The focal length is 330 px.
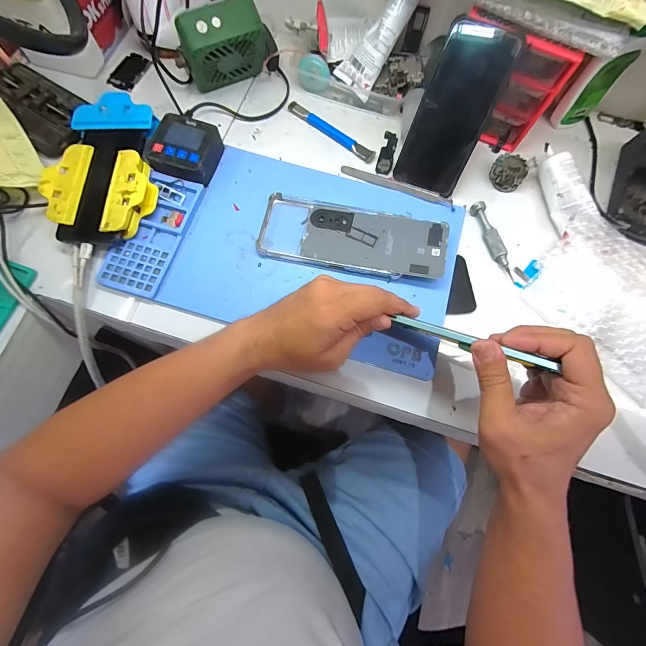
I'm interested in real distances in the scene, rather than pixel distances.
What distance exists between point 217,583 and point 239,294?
27.7 cm

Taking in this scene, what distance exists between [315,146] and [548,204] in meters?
0.304

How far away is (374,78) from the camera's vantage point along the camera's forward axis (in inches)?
16.95

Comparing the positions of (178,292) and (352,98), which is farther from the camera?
(352,98)

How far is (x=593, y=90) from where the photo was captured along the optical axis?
0.418 metres

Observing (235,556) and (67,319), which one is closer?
(235,556)

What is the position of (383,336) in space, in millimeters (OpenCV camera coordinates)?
(65, 15, 359)

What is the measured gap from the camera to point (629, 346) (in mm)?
350

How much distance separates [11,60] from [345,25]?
45.6 centimetres

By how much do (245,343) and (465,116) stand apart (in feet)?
1.138

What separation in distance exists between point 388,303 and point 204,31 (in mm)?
375

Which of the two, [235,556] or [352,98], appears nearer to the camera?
[235,556]

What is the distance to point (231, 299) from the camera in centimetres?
37.1

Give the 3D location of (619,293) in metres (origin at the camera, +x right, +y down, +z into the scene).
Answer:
(0.316, -0.032, 0.355)

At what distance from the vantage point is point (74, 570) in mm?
361

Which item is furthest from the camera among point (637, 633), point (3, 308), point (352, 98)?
point (637, 633)

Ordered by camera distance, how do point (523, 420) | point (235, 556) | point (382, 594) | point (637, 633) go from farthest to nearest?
point (637, 633)
point (382, 594)
point (235, 556)
point (523, 420)

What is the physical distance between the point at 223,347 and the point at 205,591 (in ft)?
0.713

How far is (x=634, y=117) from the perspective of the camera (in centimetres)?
46.2

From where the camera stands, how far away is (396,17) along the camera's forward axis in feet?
1.285

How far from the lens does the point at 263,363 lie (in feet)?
0.977

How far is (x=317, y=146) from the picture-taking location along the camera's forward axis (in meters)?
0.442

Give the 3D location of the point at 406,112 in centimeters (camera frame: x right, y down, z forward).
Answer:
(11.1, -27.9, 44.2)
